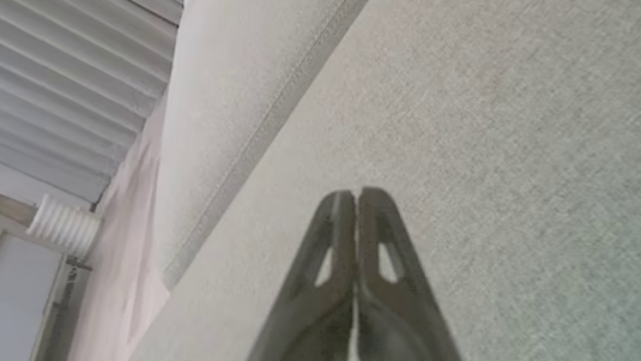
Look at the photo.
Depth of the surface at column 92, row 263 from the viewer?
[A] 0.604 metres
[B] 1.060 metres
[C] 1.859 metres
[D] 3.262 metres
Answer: [D]
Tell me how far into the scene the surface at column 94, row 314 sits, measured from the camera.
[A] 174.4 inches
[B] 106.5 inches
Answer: [B]
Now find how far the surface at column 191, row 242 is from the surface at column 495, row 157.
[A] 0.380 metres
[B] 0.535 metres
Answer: [B]
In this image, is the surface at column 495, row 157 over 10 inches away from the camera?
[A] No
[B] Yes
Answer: [A]
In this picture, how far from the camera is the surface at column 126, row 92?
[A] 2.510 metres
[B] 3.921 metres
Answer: [B]
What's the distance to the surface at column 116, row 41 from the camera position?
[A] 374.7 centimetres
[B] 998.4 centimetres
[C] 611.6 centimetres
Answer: [A]
